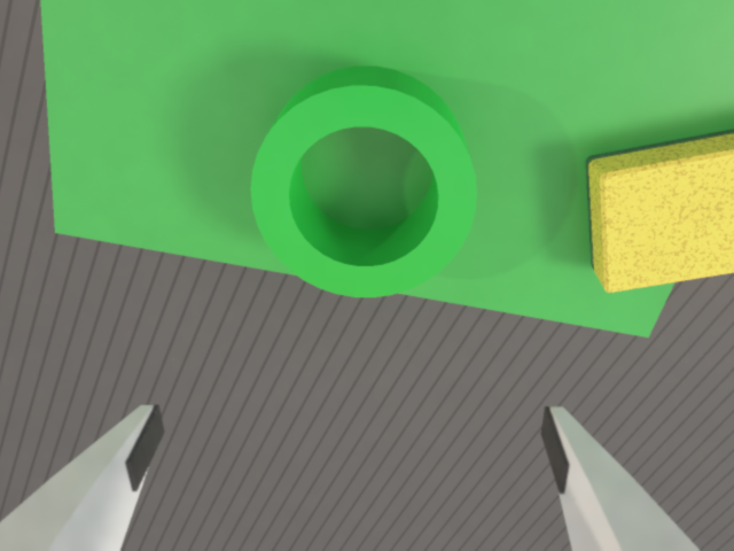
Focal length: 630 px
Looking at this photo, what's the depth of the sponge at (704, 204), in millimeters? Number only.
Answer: 332
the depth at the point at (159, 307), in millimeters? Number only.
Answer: 415
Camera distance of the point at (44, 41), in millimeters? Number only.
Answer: 337
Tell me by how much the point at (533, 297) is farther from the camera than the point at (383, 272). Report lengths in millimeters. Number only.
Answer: 59
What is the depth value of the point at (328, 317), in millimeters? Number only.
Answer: 414
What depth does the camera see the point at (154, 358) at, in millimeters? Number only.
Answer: 435
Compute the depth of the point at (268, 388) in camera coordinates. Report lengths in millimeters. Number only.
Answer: 444
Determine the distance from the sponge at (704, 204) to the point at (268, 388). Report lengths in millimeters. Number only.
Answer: 296
